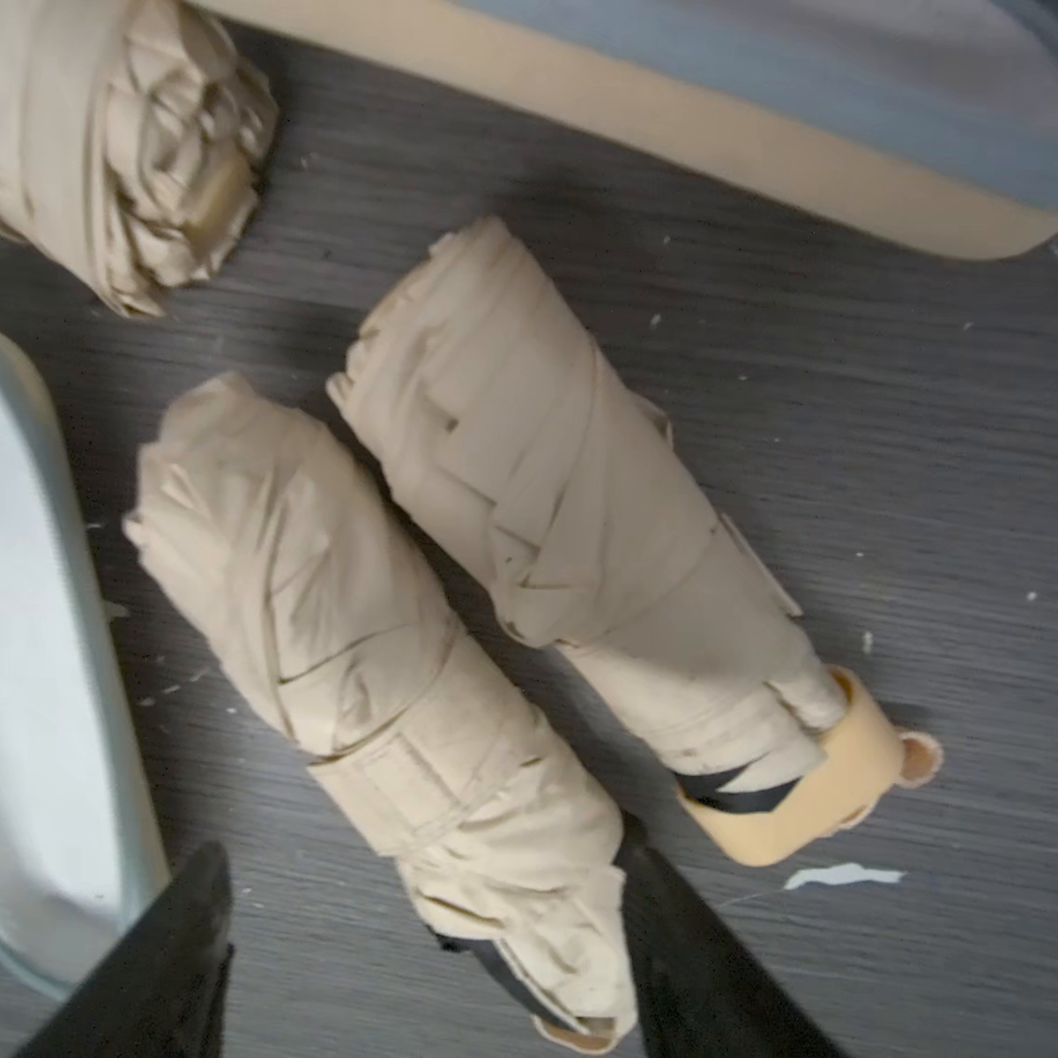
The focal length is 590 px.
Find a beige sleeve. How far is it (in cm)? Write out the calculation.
Location: (277, 553)
Edge pixels: (318, 780), (484, 654)
Apparent size = √((484 - 318)² + (780 - 654)²) = 208 px
Actual size ≈ 4.7 cm
Depth = focal length × actual size / apparent size = 590 × 4.7 / 208 = 13.3 cm
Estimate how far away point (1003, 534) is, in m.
0.151
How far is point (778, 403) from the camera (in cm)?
14.8
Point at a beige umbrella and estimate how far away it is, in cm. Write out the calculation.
Location: (535, 472)
Edge pixels: (392, 291), (837, 828)
Apparent size = √((837 - 392)² + (828 - 291)²) = 697 px
Actual size ≈ 15.3 cm
Depth = focal length × actual size / apparent size = 590 × 15.3 / 697 = 13.0 cm
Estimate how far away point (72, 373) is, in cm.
15.9
